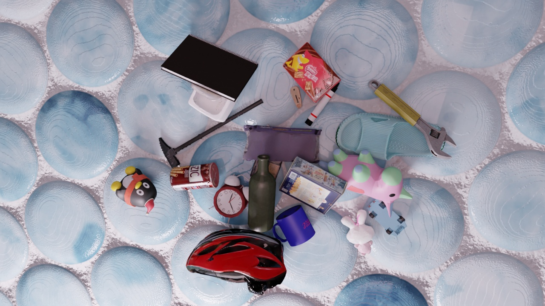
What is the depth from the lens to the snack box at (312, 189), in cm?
101.8
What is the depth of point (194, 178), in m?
1.059
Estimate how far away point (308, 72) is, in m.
1.004
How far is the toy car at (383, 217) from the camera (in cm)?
105.2
